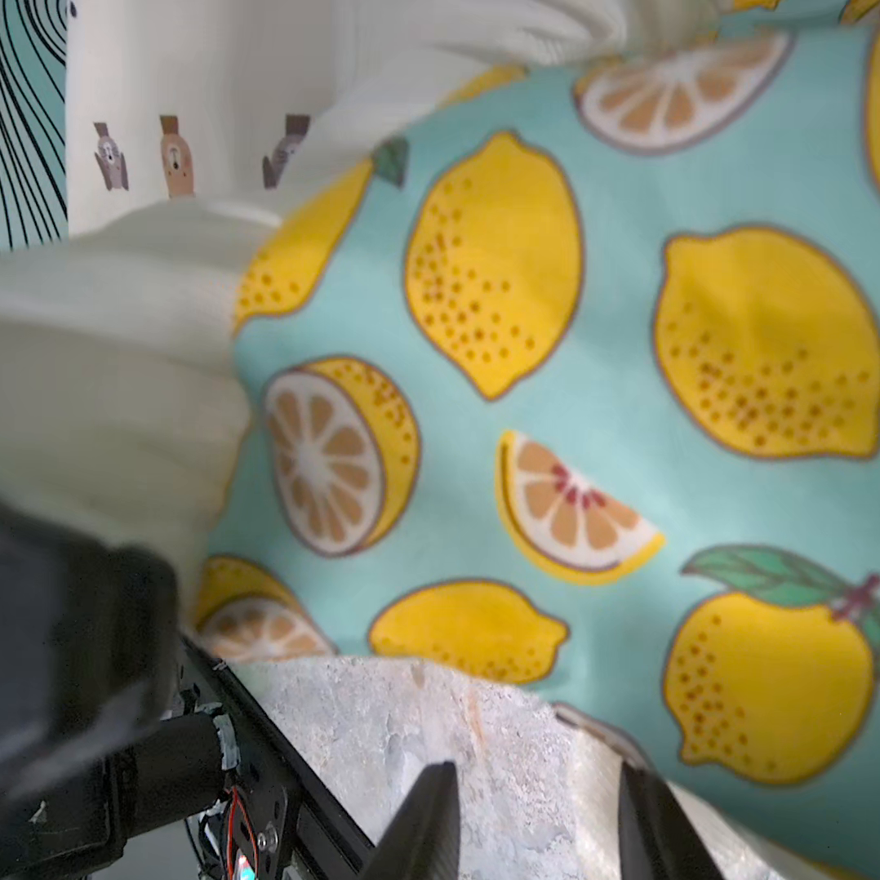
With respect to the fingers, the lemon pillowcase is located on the right.
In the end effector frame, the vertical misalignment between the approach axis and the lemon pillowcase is 7.1 cm up.
